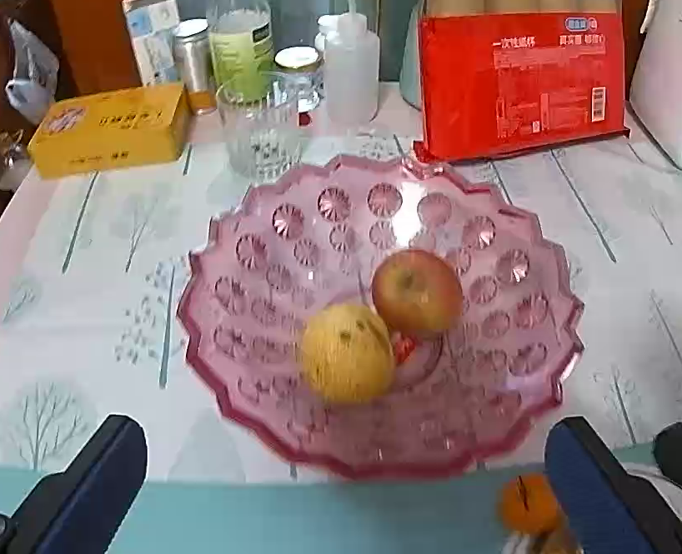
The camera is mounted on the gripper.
Which is nearer to the camera, would you say: the surface at (175, 227) or the surface at (280, 466)? Answer in JSON.
Answer: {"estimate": "surface at (280, 466)"}
distance camera the surface at (608, 245)
[centimeters] Answer in JSON.
Answer: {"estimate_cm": 46.4}
How far is the surface at (428, 276) to the surface at (405, 523) in centimeters? Answer in JSON.
Answer: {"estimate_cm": 17.1}
What distance is the surface at (326, 265) from the camera at in centimeters? Answer in JSON.
Answer: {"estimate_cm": 42.7}
